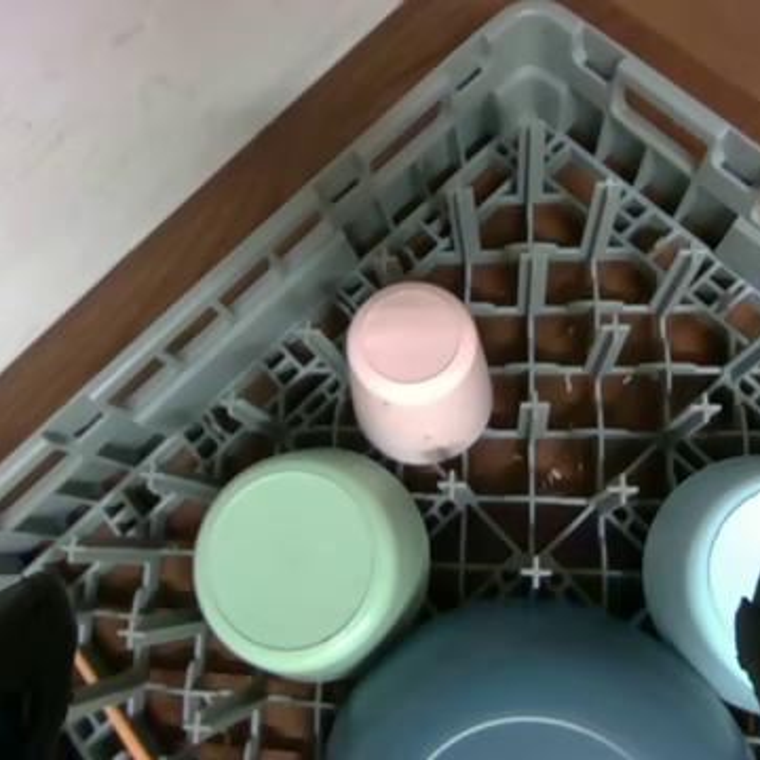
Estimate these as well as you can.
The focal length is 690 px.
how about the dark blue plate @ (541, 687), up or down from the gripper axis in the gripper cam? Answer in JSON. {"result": "down"}
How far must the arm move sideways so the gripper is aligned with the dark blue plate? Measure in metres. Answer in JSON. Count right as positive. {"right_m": 0.057}
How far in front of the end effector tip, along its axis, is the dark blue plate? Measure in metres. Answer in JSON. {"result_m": 0.125}
